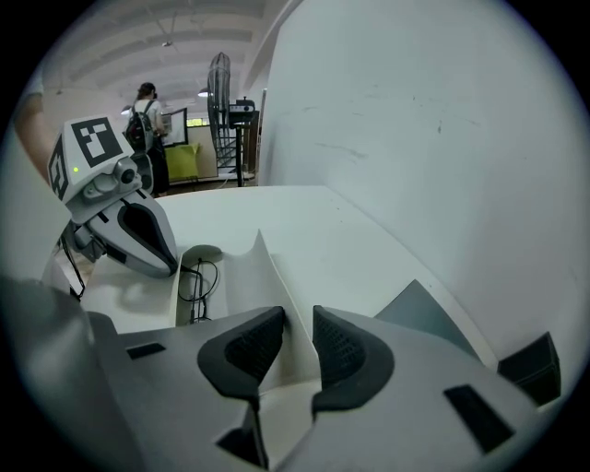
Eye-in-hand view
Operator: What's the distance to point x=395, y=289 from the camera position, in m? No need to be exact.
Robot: It's 0.18 m away.
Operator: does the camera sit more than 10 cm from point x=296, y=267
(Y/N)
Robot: Y
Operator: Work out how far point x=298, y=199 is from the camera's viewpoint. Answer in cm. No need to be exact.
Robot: It's roughly 36 cm from the lens.
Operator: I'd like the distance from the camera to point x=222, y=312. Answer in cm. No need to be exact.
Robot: Point x=222, y=312 sits about 13 cm away.
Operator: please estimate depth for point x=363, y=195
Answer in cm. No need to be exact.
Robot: 36 cm from the camera.
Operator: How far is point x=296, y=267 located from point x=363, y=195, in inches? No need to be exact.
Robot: 12 in
